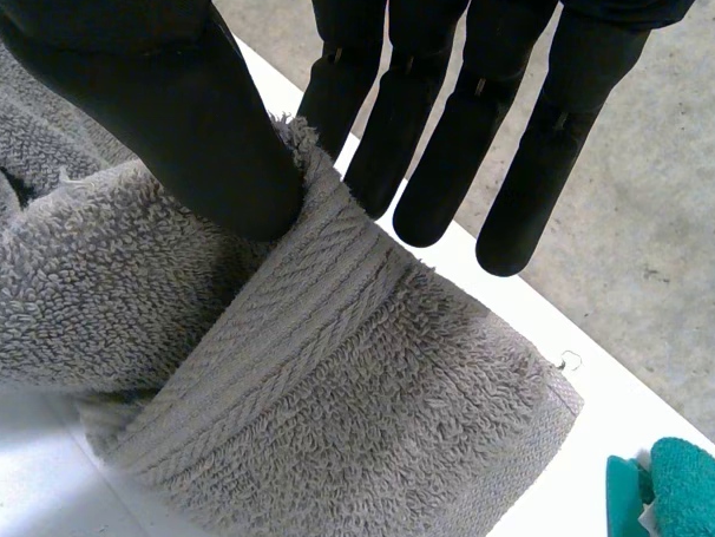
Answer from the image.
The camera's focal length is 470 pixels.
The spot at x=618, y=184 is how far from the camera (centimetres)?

54.2

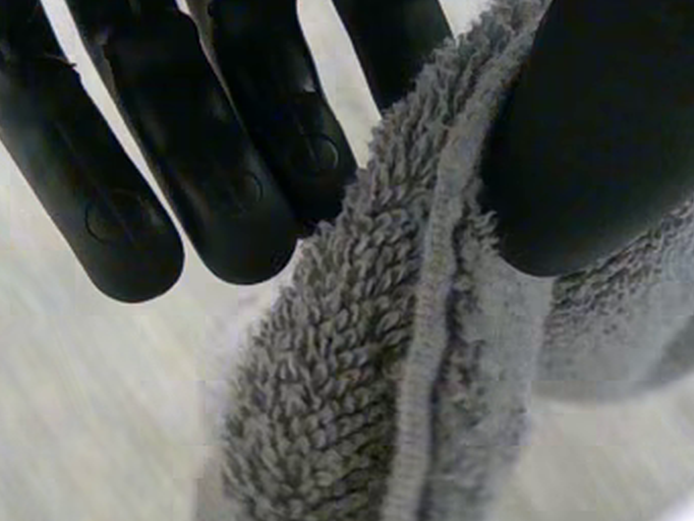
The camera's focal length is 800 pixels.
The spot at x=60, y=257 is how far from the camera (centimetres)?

54.9

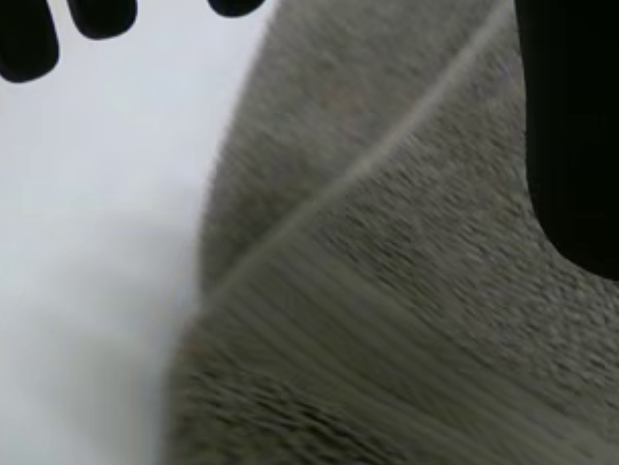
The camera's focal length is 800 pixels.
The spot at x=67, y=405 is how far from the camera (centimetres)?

25.2

